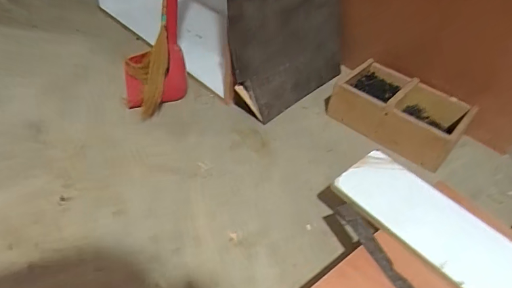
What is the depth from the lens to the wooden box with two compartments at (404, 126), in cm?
108.6
